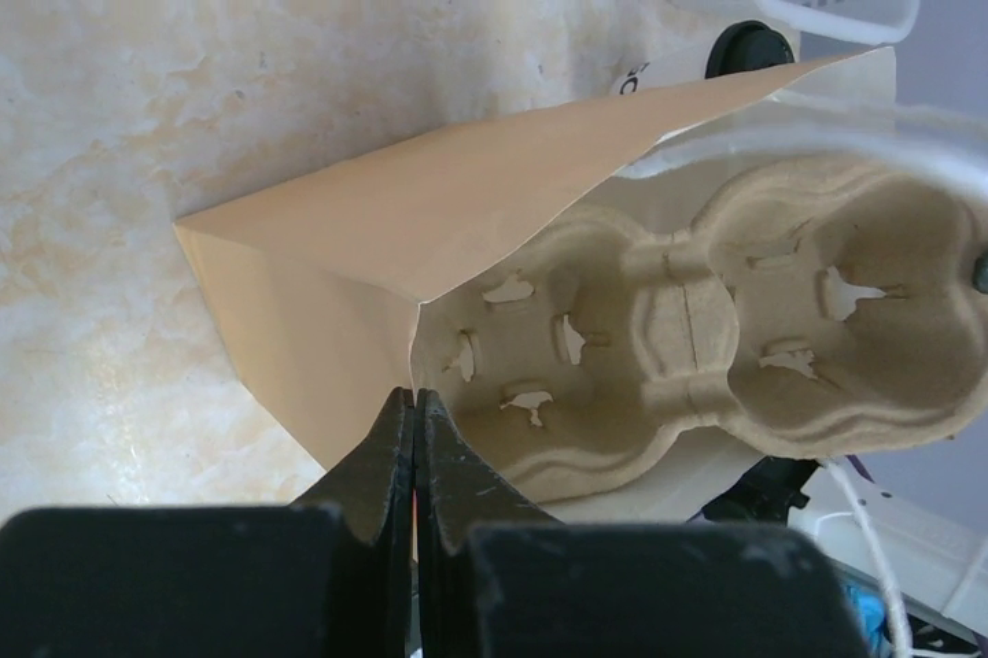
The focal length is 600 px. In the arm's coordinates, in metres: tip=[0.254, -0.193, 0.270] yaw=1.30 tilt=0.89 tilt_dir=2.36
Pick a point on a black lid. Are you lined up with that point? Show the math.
Black lid: at (751, 47)
Going straight down, the gripper lands at: (341, 374)
Error right in the picture ≈ 0.347 m
Error up in the picture ≈ 0.183 m
Picture right, in the arm's axes = (cos(yaw), sin(yaw)) = (cos(1.30), sin(1.30)) = (0.267, 0.964)
Picture up, in the arm's axes = (-sin(yaw), cos(yaw)) = (-0.964, 0.267)
Move = error right × picture right + error up × picture up = 0.347 × (0.267, 0.964) + 0.183 × (-0.964, 0.267) = (-0.084, 0.383) m
New position = tip + move = (0.254, -0.193) + (-0.084, 0.383) = (0.170, 0.190) m
Distance to move = √((-0.084)² + 0.383²) = 0.392 m
Lined up (within 0.02 m)? 0.392 ≥ 0.02, so no
